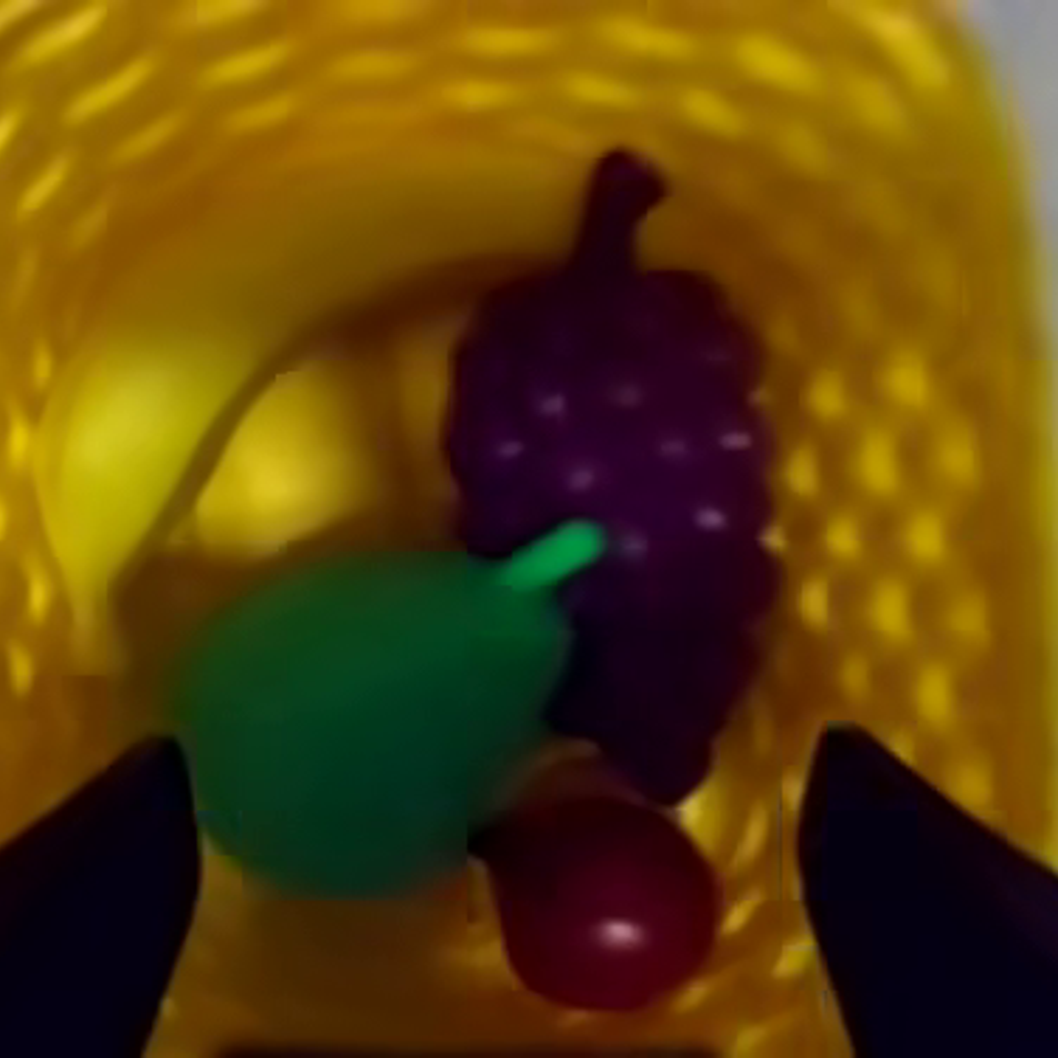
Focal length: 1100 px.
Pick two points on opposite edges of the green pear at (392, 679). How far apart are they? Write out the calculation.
Physical size ≈ 5.7 cm
Endpoints: (375, 555), (421, 878)
Apparent size = √((421 - 375)² + (878 - 555)²) = 326 px
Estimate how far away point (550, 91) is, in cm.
19.7
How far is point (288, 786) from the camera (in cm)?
17.4
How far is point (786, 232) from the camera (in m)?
0.200
